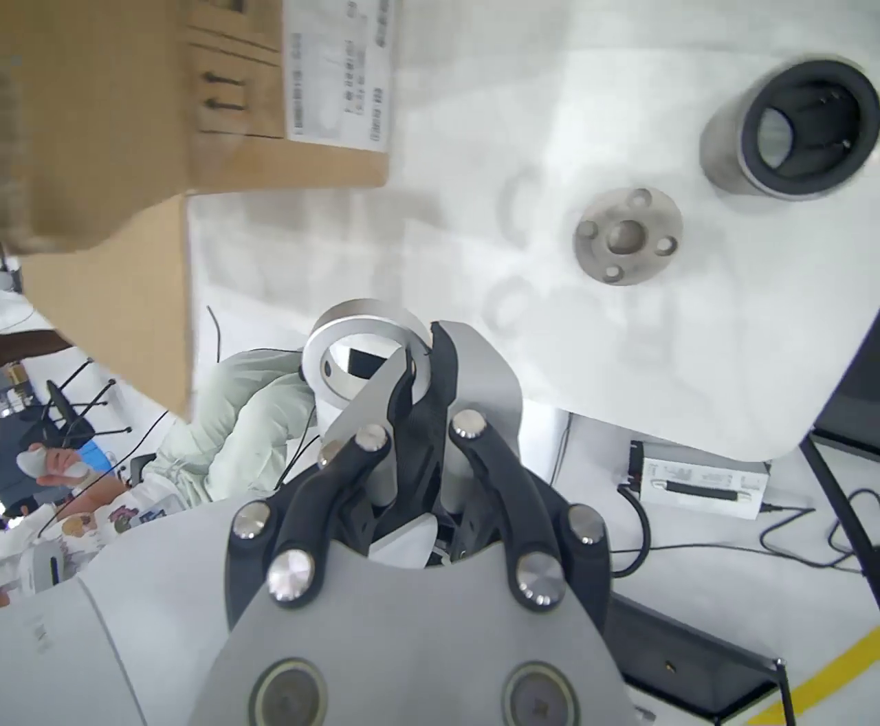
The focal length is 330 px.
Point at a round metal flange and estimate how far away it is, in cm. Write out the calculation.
Pixel: (628, 235)
Edge pixels: (573, 238), (682, 234)
Size in the image = √((682 − 573)² + (238 − 234)²) = 109 px
Real size ≈ 5.8 cm
Depth = focal length × real size / size in the image = 330 × 5.8 / 109 = 17.6 cm
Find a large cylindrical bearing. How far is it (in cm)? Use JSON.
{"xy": [365, 316], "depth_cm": 11.5}
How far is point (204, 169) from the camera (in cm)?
14.0
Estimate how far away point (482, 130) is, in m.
0.218
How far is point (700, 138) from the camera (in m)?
0.164
